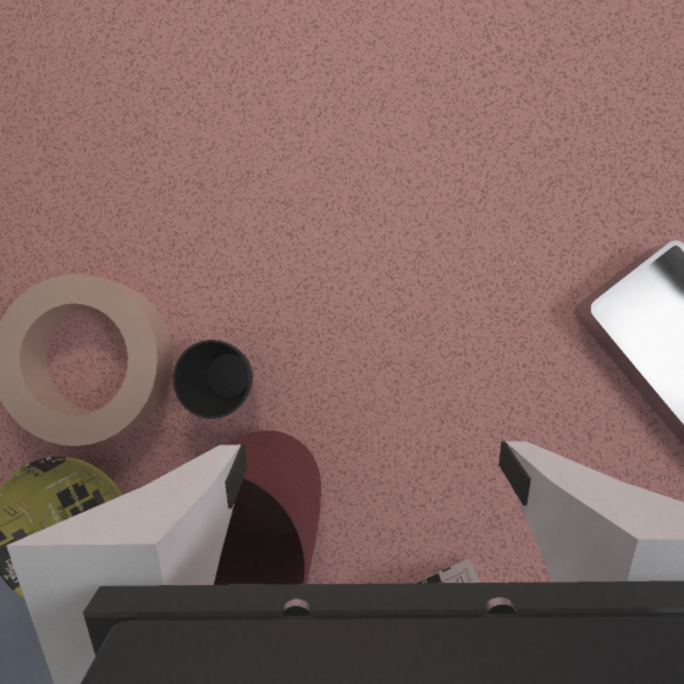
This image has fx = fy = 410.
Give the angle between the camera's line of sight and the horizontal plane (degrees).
87
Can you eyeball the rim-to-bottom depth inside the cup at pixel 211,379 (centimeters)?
3
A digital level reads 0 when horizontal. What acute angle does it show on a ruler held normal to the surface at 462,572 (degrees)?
0
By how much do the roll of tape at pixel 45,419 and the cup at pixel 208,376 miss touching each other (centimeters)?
2
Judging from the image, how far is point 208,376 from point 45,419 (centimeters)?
11
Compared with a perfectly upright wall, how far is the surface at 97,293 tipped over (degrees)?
90
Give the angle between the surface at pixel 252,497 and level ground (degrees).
0
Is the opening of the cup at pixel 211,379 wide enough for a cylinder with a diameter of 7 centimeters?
no
